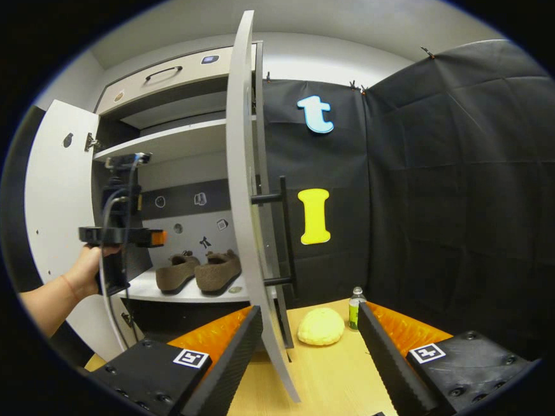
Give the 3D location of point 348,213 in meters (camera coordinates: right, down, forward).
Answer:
(0.405, 0.035, 1.114)

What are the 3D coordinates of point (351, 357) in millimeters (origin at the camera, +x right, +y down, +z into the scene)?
(223, 561, 469)

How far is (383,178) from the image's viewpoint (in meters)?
1.014

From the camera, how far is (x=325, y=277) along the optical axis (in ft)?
3.662

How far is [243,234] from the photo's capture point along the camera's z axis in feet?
0.542

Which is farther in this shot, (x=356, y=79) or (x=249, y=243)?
(x=356, y=79)

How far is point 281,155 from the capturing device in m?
1.050

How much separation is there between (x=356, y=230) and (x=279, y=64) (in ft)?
4.377

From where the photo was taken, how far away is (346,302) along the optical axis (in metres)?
0.829

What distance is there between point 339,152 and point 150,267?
114.8cm

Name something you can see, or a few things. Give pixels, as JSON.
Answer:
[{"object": "wooden table", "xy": [328, 378]}, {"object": "dark bar handle", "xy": [287, 231]}, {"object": "small bottle", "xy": [355, 299]}]

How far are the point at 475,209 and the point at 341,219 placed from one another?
727 millimetres

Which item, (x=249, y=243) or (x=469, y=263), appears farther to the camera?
(x=469, y=263)

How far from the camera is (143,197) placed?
67.7 centimetres

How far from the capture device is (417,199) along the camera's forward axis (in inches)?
30.86

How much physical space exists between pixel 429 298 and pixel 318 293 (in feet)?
2.117

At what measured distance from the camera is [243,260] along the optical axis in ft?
0.547

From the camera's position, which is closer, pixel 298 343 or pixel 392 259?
pixel 298 343
